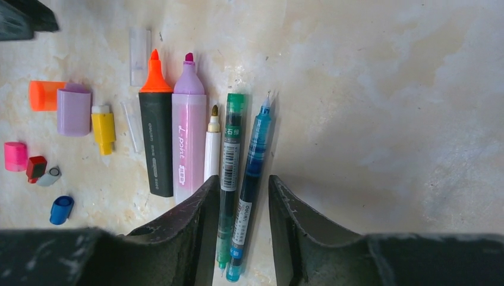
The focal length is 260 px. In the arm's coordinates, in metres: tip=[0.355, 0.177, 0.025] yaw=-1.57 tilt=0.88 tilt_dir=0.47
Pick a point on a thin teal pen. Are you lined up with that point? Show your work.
Thin teal pen: pixel (258, 147)
Where the gripper would land if lowered vertically: (247, 179)
Offset right in the image ≈ 0.007 m
Offset up in the image ≈ 0.019 m
Image right, in the arm's axes = (cos(yaw), sin(yaw)) = (cos(-1.57), sin(-1.57)) = (0.001, -1.000)
Image up, in the arm's axes = (-sin(yaw), cos(yaw)) = (1.000, 0.001)
Move = offset right · image right + offset up · image up = 0.007 · (0.001, -1.000) + 0.019 · (1.000, 0.001) = (0.019, -0.007) m
New position = tip + move = (0.355, 0.177) + (0.019, -0.007) = (0.374, 0.170) m
Distance to move = √(0.019² + (-0.007)²) = 0.02025 m
Lined up (within 0.02 m)? 0.02025 ≥ 0.02, so no
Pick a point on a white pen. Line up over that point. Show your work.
White pen: pixel (212, 143)
Where the gripper would land if lowered vertically: (247, 179)
Offset right in the image ≈ -0.024 m
Offset up in the image ≈ 0.020 m
Image right, in the arm's axes = (cos(yaw), sin(yaw)) = (cos(-1.57), sin(-1.57)) = (0.001, -1.000)
Image up, in the arm's axes = (-sin(yaw), cos(yaw)) = (1.000, 0.001)
Move = offset right · image right + offset up · image up = -0.024 · (0.001, -1.000) + 0.020 · (1.000, 0.001) = (0.020, 0.024) m
New position = tip + move = (0.355, 0.177) + (0.020, 0.024) = (0.375, 0.201) m
Distance to move = √(0.020² + 0.024²) = 0.031 m
Lined up to begin with (within 0.02 m)? 0.031 ≥ 0.02, so no
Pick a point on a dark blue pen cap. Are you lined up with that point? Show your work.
Dark blue pen cap: pixel (63, 202)
Where the gripper would land if lowered vertically: (247, 179)
Offset right in the image ≈ -0.216 m
Offset up in the image ≈ -0.053 m
Image right, in the arm's axes = (cos(yaw), sin(yaw)) = (cos(-1.57), sin(-1.57)) = (0.001, -1.000)
Image up, in the arm's axes = (-sin(yaw), cos(yaw)) = (1.000, 0.001)
Move = offset right · image right + offset up · image up = -0.216 · (0.001, -1.000) + (-0.053) · (1.000, 0.001) = (-0.053, 0.216) m
New position = tip + move = (0.355, 0.177) + (-0.053, 0.216) = (0.302, 0.393) m
Distance to move = √((-0.053)² + 0.216²) = 0.222 m
Lined up (within 0.02 m)? 0.222 ≥ 0.02, so no
